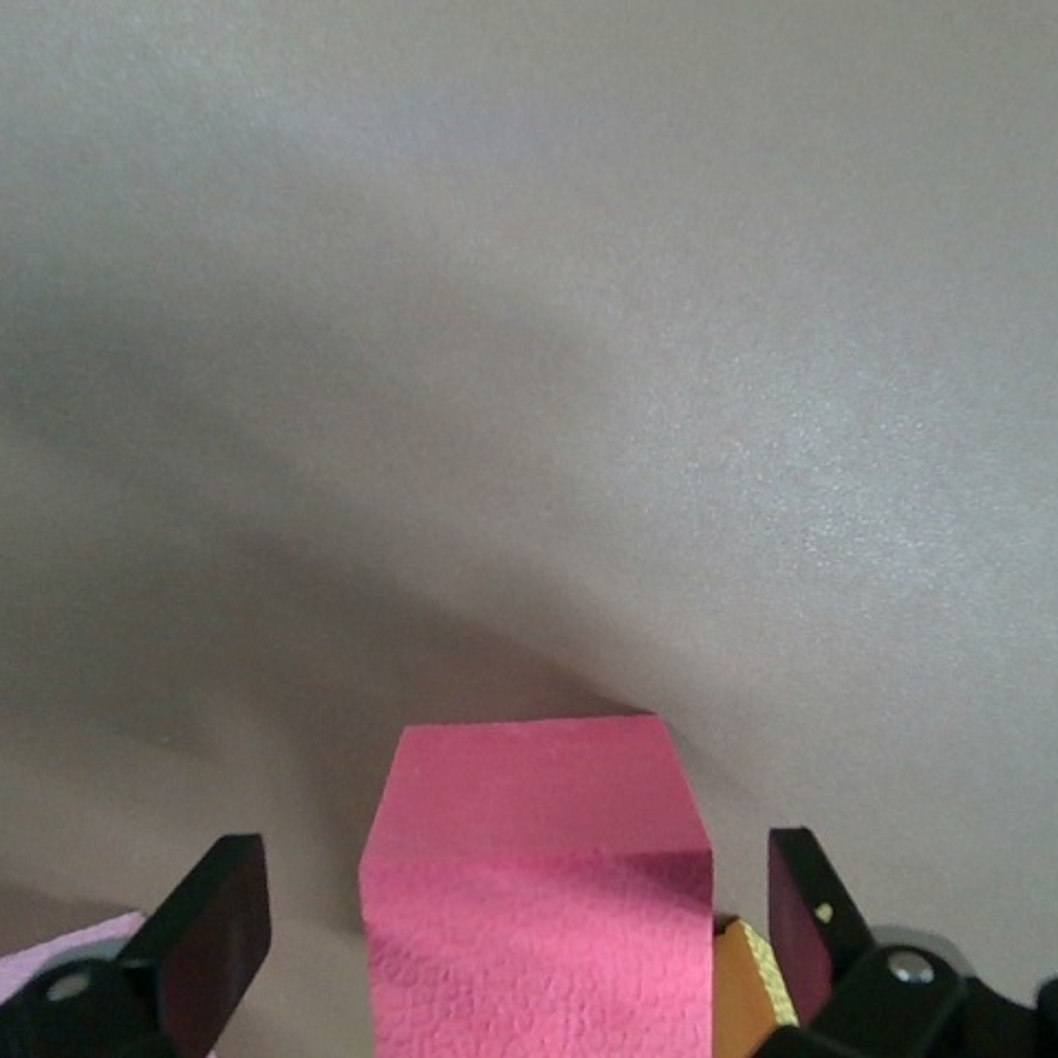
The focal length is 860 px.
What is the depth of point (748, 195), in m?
0.180
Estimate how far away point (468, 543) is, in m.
0.190
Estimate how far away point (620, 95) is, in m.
0.175
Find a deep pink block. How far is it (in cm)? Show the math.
Location: (538, 860)
Edges: (360, 886), (710, 886)
Size in the image = 710 - 360 = 350 px
Real size ≈ 5.8 cm
Depth = focal length · real size / size in the image = 860 · 5.8 / 350 = 14.3 cm
